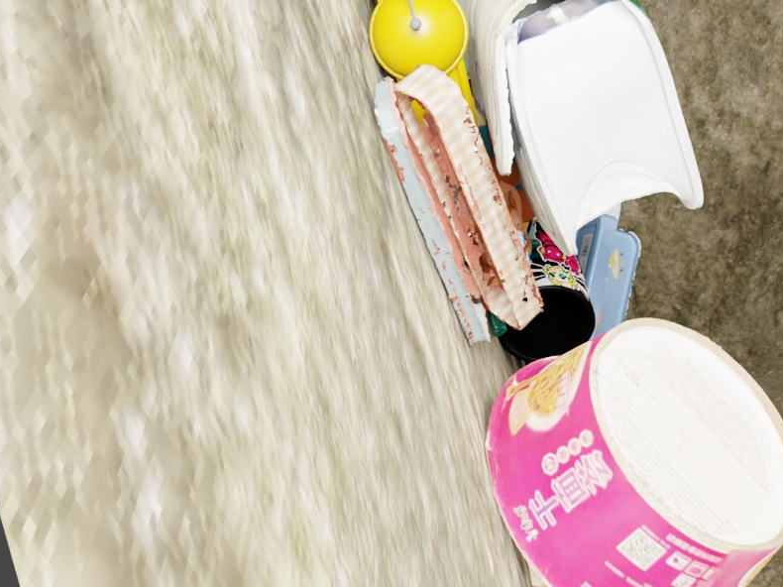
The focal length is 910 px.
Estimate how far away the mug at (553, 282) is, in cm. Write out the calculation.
Opposite edges: (545, 230), (513, 356)
Real size: about 11.3 cm
Size in pixels = sqrt((545 - 513)^2 + (356 - 230)^2) = 130 px
Distance from the camera = focal length * real size / size in pixels = 910 * 11.3 / 130 = 79.1 cm
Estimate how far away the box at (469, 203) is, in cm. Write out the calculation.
Opposite edges: (409, 73), (517, 328)
Real size: about 15.1 cm
Size in pixels = sqrt((517 - 409)^2 + (328 - 73)^2) = 277 px
Distance from the camera = focal length * real size / size in pixels = 910 * 15.1 / 277 = 49.6 cm
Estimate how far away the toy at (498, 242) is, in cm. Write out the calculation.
Opposite edges: (475, 164), (522, 327)
Real size: about 12.5 cm
Size in pixels = sqrt((522 - 475)^2 + (327 - 164)^2) = 170 px
Distance from the camera = focal length * real size / size in pixels = 910 * 12.5 / 170 = 66.9 cm
